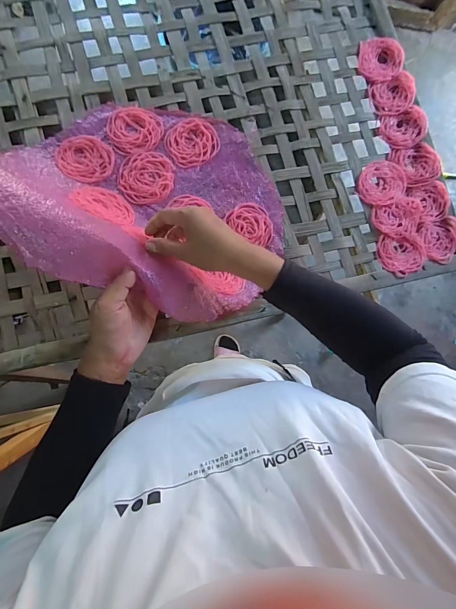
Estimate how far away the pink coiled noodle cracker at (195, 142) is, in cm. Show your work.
Edges: (169, 154), (214, 128)
True span: about 7.9 cm
Span in pixels = sqrt((214 - 169)^2 + (154 - 128)^2) = 52 px
Focal length: about 310 px
Depth = focal length * true span / span in pixels = 310 * 7.9 / 52 = 47.1 cm
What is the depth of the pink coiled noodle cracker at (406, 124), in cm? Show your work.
Edges: (378, 127), (428, 127)
True span: about 7.9 cm
Span in pixels = 428 - 378 = 50 px
Depth = focal length * true span / span in pixels = 310 * 7.9 / 50 = 49.0 cm
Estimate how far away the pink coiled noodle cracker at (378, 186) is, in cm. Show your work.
Edges: (357, 183), (407, 183)
True span: about 7.9 cm
Span in pixels = 407 - 357 = 50 px
Depth = focal length * true span / span in pixels = 310 * 7.9 / 50 = 49.0 cm
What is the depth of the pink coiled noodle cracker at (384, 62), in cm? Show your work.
Edges: (357, 59), (404, 59)
True span: about 7.7 cm
Span in pixels = 404 - 357 = 47 px
Depth = focal length * true span / span in pixels = 310 * 7.7 / 47 = 50.8 cm
